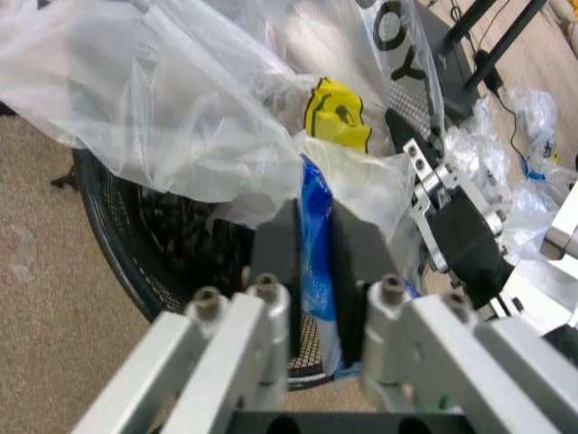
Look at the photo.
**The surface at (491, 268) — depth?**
6.6 in

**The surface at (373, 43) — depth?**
9.1 in

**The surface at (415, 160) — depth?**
8.7 in

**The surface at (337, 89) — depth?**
9.1 in

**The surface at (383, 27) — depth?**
8.8 in

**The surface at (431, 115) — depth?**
9.1 in

